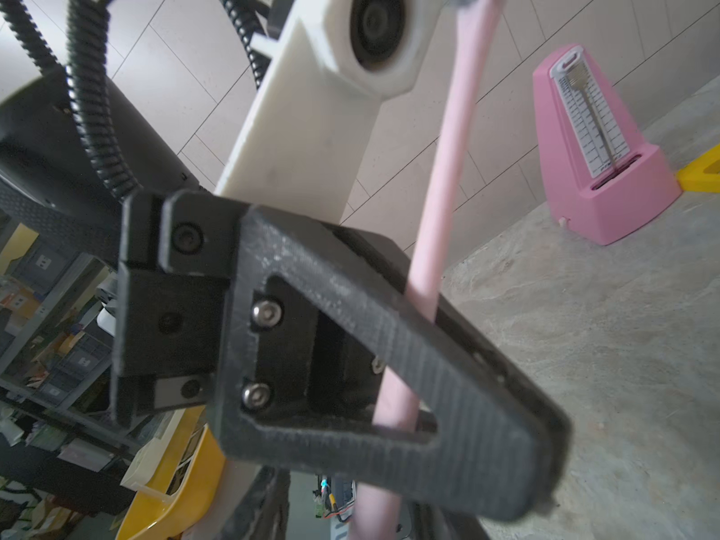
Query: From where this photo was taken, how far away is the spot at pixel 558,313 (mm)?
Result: 371 mm
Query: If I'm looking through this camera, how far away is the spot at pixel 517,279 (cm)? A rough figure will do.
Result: 44 cm
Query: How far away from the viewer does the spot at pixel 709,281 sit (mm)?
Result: 297 mm
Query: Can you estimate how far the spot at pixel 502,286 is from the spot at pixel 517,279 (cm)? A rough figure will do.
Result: 2 cm
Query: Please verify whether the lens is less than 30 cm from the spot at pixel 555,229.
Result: no
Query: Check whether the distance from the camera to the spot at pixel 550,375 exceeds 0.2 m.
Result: yes
